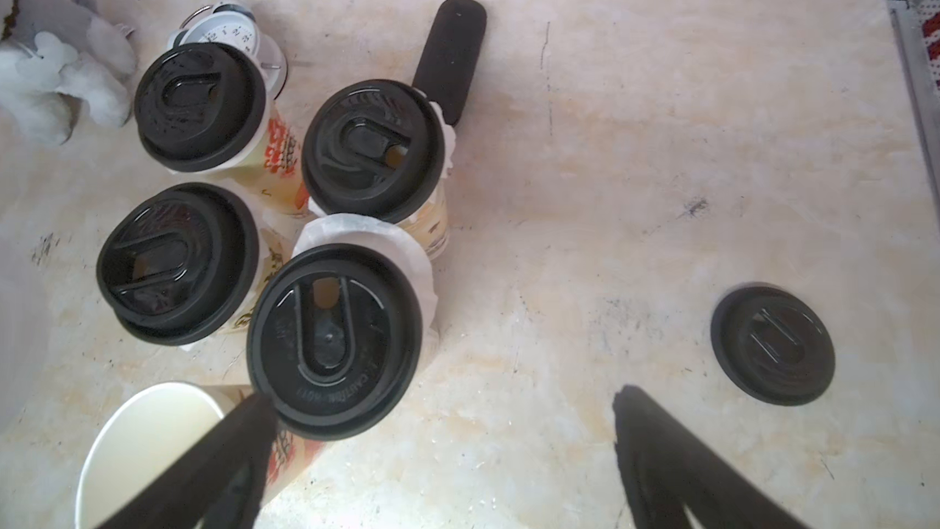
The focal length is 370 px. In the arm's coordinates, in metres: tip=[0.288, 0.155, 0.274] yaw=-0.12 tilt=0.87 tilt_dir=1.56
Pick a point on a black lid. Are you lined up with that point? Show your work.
Black lid: at (372, 152)
Going straight down, the gripper lands at: (478, 391)
Gap right in the picture ≈ -0.051 m
Gap up in the picture ≈ 0.123 m
Picture right, in the arm's axes = (cos(yaw), sin(yaw)) = (cos(-0.12), sin(-0.12)) = (0.993, -0.120)
Picture up, in the arm's axes = (-sin(yaw), cos(yaw)) = (0.120, 0.993)
Move = gap right * picture right + gap up * picture up = -0.051 * (0.993, -0.120) + 0.123 * (0.120, 0.993) = (-0.036, 0.128) m
New position = tip + move = (0.288, 0.155) + (-0.036, 0.128) = (0.252, 0.283) m
Distance to move = sqrt((-0.036)^2 + 0.128^2) = 0.133 m
Lined up (within 0.02 m)? 0.133 >= 0.02, so no
